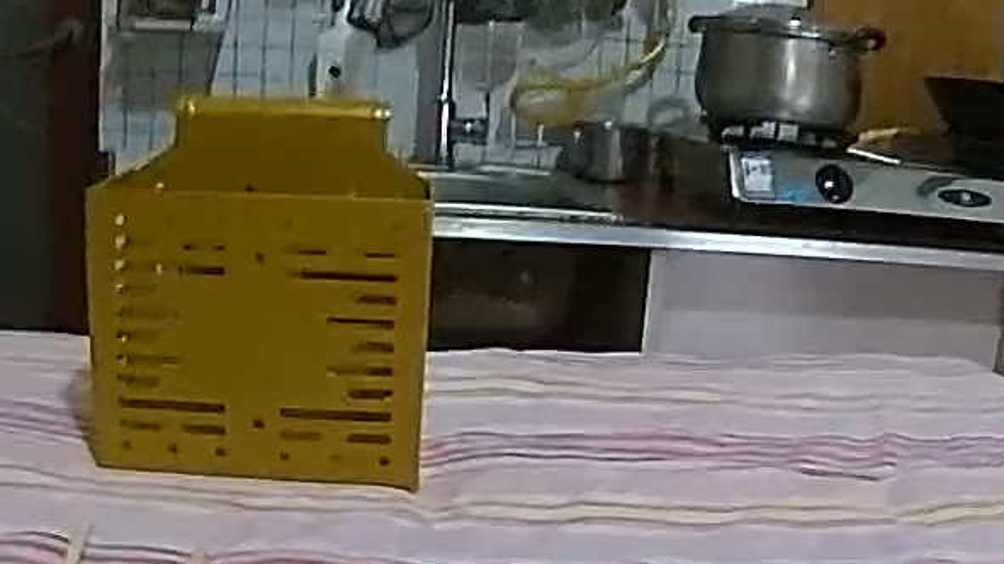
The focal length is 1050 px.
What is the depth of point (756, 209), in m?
1.313
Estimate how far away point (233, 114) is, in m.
0.502
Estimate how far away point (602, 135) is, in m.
1.668
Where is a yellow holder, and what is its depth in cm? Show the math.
Position in the image: (255, 337)
Opposite edges: (86, 271), (430, 296)
Apparent size = √((430 - 86)² + (296 - 271)²) = 345 px
Real size ≈ 15.3 cm
Distance = focal length · real size / apparent size = 1050 · 15.3 / 345 = 46.6 cm
